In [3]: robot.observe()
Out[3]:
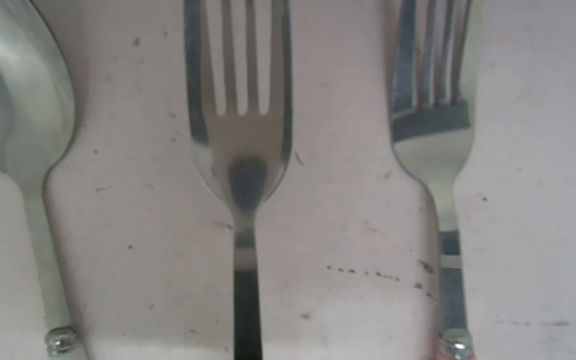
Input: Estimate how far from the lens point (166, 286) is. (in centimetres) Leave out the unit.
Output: 10.4
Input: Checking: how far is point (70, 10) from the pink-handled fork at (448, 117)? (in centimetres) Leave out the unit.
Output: 10.7
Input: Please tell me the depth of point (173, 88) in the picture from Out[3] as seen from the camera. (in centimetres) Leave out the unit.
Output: 9.9
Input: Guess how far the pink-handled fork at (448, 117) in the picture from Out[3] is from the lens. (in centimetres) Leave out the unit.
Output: 10.7
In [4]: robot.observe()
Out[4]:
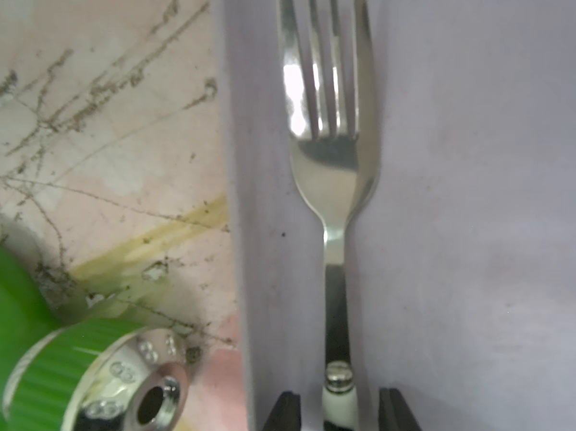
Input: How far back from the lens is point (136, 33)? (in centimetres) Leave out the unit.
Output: 10.1
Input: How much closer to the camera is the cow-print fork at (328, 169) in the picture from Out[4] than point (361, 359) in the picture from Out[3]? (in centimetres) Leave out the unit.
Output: 2.8
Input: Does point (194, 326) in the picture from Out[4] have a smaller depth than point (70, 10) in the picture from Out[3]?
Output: nope
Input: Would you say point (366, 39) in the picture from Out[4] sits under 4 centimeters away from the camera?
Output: nope
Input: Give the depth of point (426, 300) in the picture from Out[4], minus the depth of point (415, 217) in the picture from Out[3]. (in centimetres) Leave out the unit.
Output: -2.4
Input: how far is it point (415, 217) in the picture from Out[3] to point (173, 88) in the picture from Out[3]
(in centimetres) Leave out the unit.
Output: 7.8
